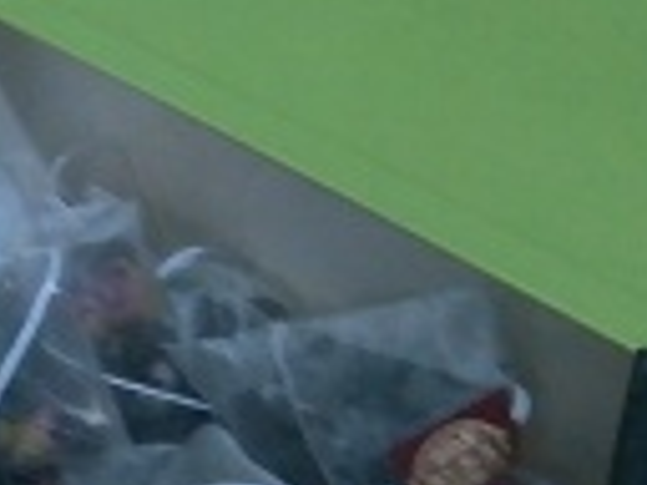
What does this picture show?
It shows a blurry close-up of translucent bags with white strings, one near a dark red tag, next to a flat bright green surface.

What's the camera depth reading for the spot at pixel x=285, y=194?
~19.0 cm

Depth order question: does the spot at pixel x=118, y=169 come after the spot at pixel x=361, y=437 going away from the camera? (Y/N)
Y

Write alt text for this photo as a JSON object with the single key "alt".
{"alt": "Blurry close-up of translucent mesh bags with white strings beside a flat green surface"}

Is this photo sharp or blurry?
Blurry

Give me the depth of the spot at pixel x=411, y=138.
~17.5 cm

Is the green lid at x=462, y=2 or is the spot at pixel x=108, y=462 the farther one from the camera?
The green lid at x=462, y=2

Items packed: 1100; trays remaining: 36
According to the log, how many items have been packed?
1100 items

